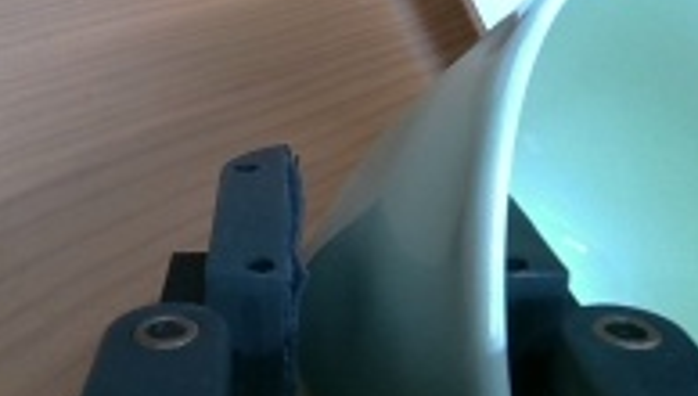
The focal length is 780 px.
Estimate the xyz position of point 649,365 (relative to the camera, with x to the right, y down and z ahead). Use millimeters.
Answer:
(25, 14, 66)

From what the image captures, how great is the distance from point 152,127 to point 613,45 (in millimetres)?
73

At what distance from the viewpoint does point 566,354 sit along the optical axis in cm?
7.0

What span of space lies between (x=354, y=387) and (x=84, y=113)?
0.063 m

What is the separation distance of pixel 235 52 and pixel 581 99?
6.0 cm

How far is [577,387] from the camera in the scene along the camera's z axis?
0.067 meters

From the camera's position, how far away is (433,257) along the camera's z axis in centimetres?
7.5

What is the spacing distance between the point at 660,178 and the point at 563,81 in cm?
2.8

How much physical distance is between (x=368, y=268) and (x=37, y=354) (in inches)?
1.98

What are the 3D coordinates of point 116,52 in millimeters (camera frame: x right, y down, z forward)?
(-37, -23, 122)

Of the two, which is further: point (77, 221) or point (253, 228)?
point (77, 221)

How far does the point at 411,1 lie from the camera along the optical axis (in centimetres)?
16.7

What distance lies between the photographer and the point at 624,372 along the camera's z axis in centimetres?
6.5

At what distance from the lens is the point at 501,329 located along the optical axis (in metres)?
0.070

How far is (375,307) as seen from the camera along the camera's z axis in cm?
8.0

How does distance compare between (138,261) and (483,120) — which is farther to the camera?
(138,261)

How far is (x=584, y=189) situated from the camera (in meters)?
0.149

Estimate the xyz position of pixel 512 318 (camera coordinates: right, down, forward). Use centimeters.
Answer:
(1.5, 1.2, 7.6)

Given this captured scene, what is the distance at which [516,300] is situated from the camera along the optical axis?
7.5 cm

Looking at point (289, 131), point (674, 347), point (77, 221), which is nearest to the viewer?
point (674, 347)

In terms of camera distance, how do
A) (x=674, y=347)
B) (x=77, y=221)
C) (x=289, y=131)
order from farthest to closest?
(x=289, y=131) > (x=77, y=221) > (x=674, y=347)

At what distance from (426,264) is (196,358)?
0.024 m

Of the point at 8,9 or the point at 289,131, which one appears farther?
the point at 289,131
